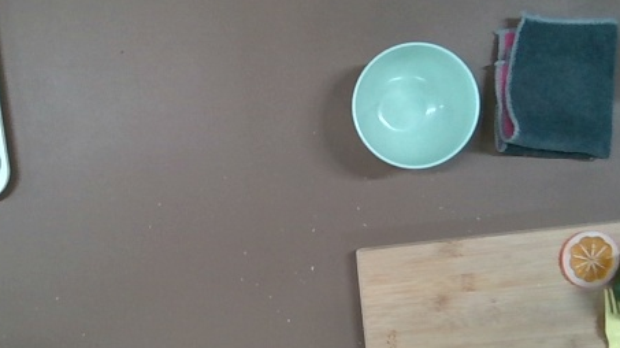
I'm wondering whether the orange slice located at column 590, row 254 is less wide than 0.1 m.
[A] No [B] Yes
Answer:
[B] Yes
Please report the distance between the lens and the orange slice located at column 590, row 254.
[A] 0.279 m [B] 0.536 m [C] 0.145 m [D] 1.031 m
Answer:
[B] 0.536 m
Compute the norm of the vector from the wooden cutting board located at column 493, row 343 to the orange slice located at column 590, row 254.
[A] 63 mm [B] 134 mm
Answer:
[B] 134 mm
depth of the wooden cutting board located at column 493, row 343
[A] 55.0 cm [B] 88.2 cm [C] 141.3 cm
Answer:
[A] 55.0 cm
